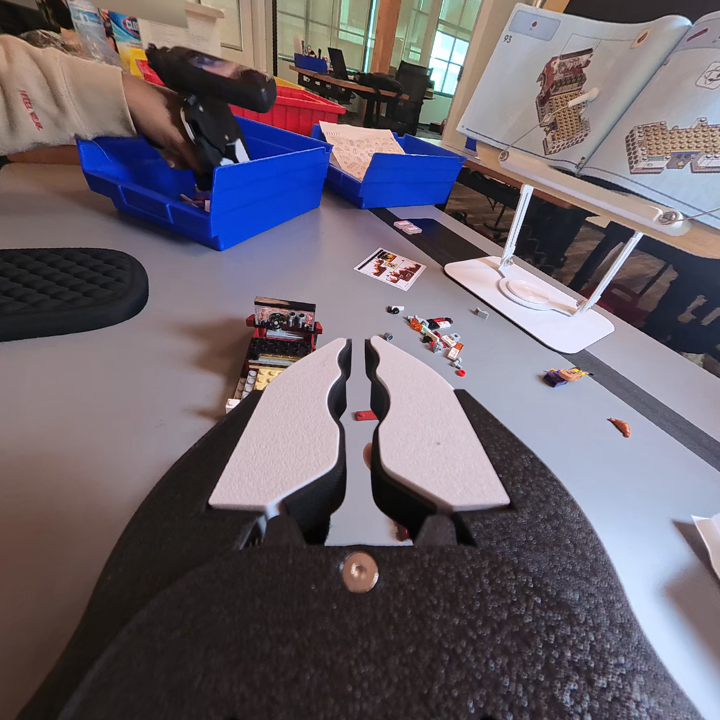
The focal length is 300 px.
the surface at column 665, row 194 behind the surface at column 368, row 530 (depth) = 82 mm.
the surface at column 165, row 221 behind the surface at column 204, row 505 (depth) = 327 mm.
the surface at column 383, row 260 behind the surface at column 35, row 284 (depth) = 203 mm.
